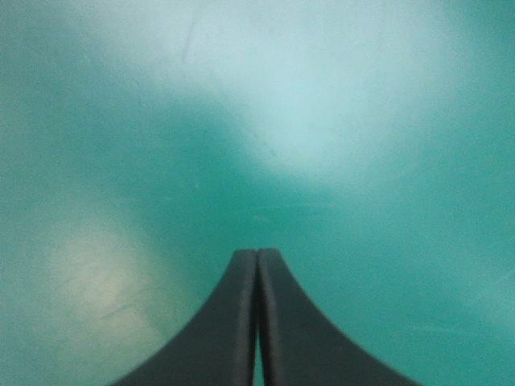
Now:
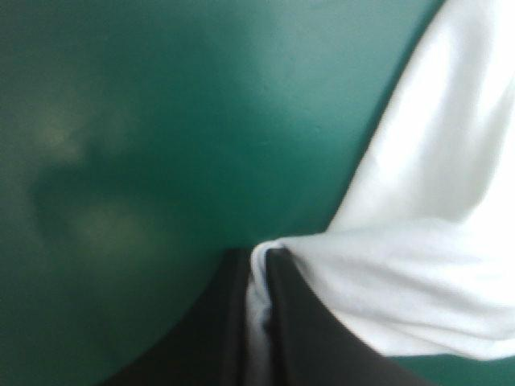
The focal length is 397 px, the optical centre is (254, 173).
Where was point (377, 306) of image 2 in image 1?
out of view
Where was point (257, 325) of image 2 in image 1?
out of view
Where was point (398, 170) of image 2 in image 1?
out of view
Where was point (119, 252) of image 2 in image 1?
out of view
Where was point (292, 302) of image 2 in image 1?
on the gripper
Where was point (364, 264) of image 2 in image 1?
out of view
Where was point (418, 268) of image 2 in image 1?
out of view
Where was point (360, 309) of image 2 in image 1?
out of view
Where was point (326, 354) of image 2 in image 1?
on the gripper
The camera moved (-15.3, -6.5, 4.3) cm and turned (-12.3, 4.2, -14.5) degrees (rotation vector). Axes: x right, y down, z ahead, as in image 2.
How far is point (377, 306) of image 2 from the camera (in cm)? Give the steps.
Match in image 1: out of view, so can't triangulate
Estimated depth ≈ 10.6 cm
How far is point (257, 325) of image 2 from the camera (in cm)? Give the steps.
Match in image 1: out of view, so can't triangulate
Estimated depth ≈ 11.1 cm
